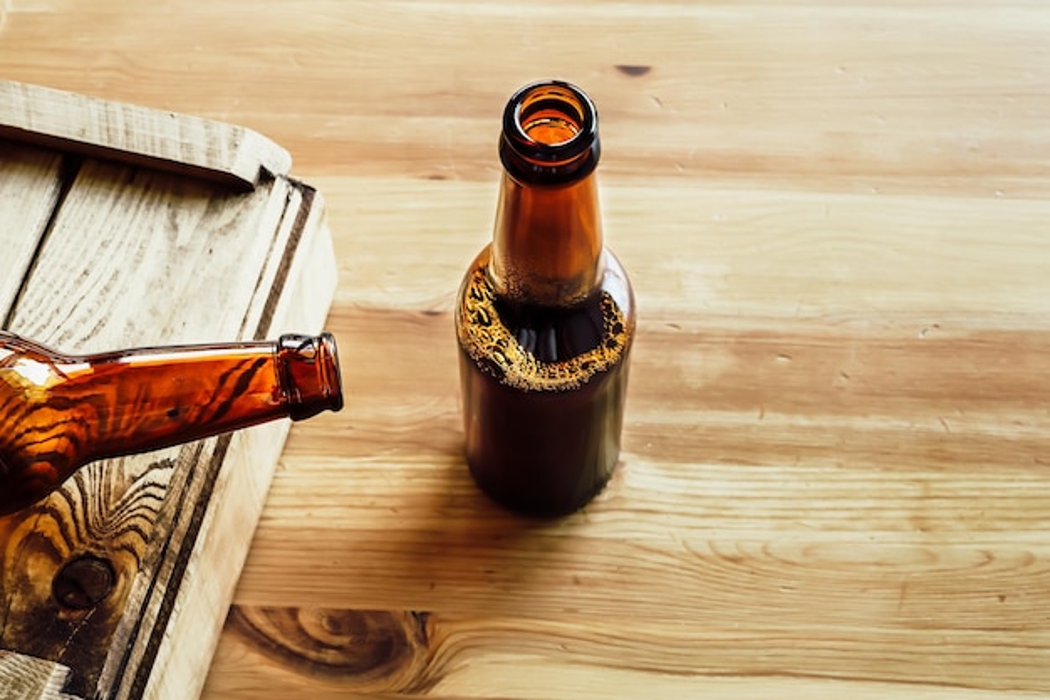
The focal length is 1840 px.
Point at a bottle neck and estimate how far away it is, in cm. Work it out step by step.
Location: (547, 198)
Endpoints: (545, 304), (552, 81)
Size in the image = sqrt((552 - 545)**2 + (304 - 81)**2) = 223 px
Real size ~ 7.6 cm
Depth = focal length * real size / size in the image = 1840 * 7.6 / 223 = 62.7 cm
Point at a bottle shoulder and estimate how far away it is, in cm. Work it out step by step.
Location: (545, 331)
Endpoints: (457, 331), (633, 331)
Size in the image = 633 - 457 = 176 px
Real size ~ 6.4 cm
Depth = focal length * real size / size in the image = 1840 * 6.4 / 176 = 66.9 cm
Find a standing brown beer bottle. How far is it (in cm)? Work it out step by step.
Location: (544, 316)
Endpoints: (540, 514), (550, 84)
Size in the image = sqrt((550 - 540)**2 + (514 - 84)**2) = 430 px
Real size ~ 15.6 cm
Depth = focal length * real size / size in the image = 1840 * 15.6 / 430 = 66.8 cm
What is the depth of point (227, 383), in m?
0.62
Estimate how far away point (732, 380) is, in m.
0.78
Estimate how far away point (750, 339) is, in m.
0.79
